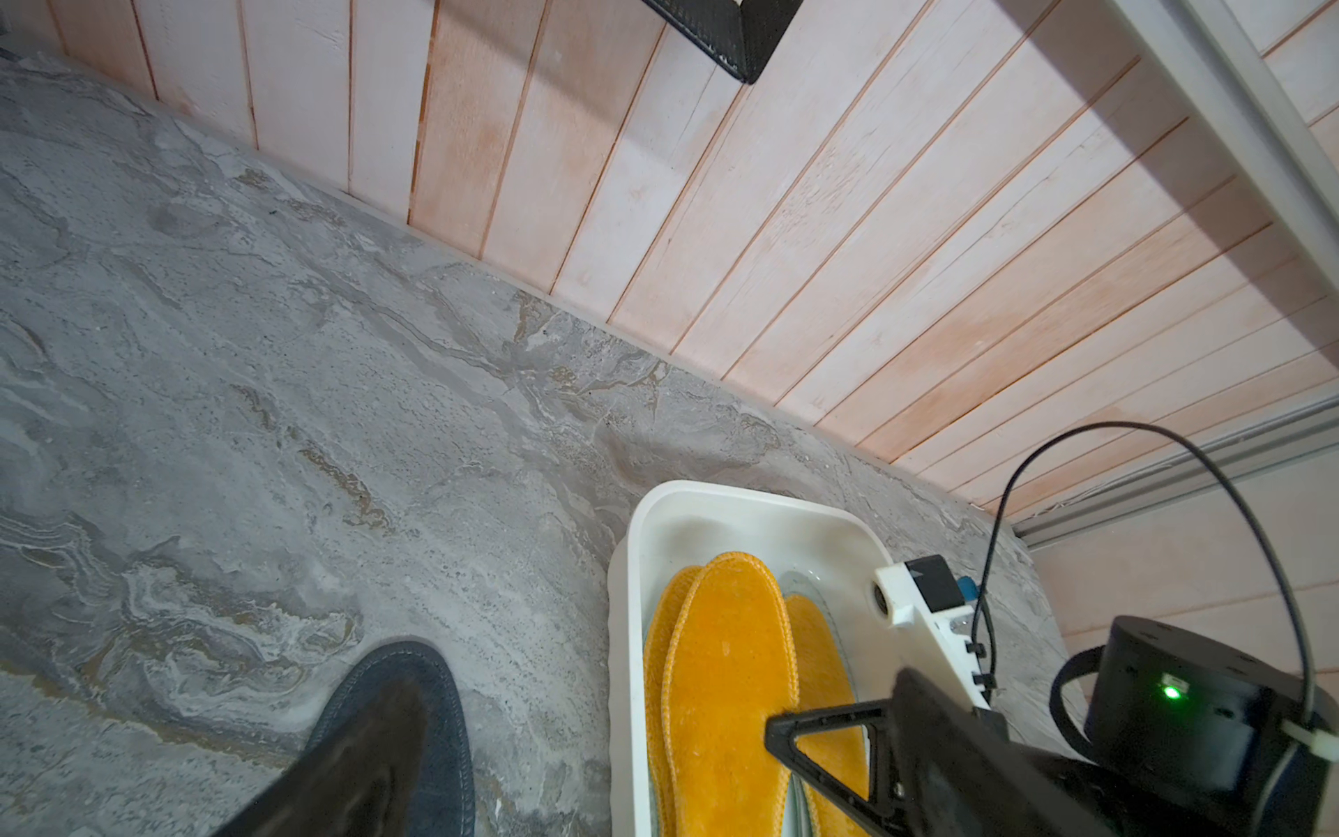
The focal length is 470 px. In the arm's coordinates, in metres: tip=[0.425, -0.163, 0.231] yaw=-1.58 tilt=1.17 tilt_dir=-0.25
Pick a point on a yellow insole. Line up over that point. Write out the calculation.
Yellow insole: pixel (732, 681)
Where the gripper would land: (462, 760)
Gap right in the picture ≈ 0.142 m
Gap up in the picture ≈ 0.038 m
Picture right, in the arm's axes = (cos(yaw), sin(yaw)) = (cos(-1.58), sin(-1.58)) = (-0.009, -1.000)
Picture up, in the arm's axes = (-sin(yaw), cos(yaw)) = (1.000, -0.009)
Move = gap right × picture right + gap up × picture up = 0.142 × (-0.009, -1.000) + 0.038 × (1.000, -0.009) = (0.037, -0.142) m
Goal = tip + move = (0.425, -0.163) + (0.037, -0.142) = (0.462, -0.305) m
Distance to move = √(0.037² + (-0.142)²) = 0.147 m
Lined up before moving (within 0.02 m)? 0.147 ≥ 0.02, so no
